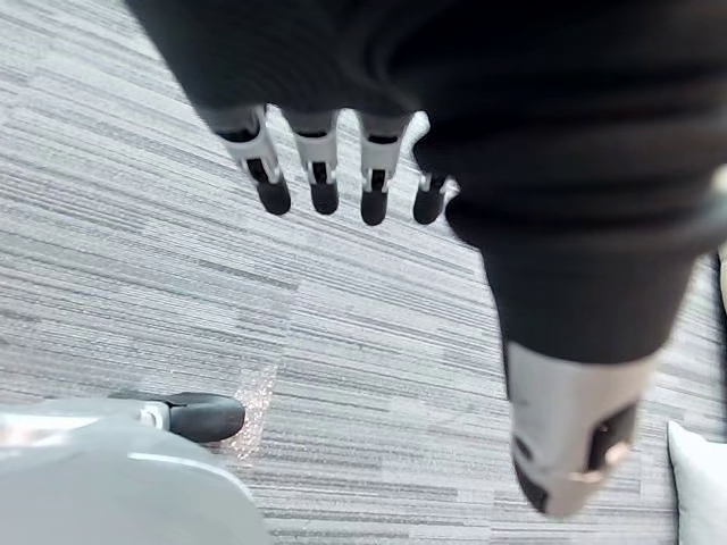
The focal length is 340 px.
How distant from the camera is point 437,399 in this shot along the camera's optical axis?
2.239 feet

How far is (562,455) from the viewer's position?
72mm

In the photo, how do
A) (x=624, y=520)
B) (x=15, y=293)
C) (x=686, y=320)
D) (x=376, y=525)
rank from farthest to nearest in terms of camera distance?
1. (x=686, y=320)
2. (x=624, y=520)
3. (x=376, y=525)
4. (x=15, y=293)

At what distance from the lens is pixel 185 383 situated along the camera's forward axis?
508 mm

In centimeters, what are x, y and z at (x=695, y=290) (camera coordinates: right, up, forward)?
(103.1, -2.0, 108.8)

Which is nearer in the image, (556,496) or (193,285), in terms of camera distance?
(556,496)

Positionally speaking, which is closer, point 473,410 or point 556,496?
point 556,496

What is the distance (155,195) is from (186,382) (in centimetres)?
28.8

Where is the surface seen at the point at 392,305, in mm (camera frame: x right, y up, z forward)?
(40, -44, 674)

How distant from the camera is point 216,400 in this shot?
0.50m

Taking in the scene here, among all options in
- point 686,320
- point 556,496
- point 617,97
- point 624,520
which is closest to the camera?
point 617,97

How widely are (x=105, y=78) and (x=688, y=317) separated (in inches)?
60.47

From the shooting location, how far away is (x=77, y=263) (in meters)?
0.48

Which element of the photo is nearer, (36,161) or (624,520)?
(36,161)

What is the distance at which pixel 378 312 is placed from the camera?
2.159 feet

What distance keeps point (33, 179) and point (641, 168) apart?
677mm

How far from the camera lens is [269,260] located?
587mm

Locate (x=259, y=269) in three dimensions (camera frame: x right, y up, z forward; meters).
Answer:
(-0.190, 0.024, 0.577)

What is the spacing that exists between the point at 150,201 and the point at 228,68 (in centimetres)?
56.5

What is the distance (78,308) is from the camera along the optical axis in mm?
472

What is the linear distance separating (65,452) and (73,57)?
682 millimetres

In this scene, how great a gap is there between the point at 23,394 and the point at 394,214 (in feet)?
2.08

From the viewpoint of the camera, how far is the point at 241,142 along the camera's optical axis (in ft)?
0.38
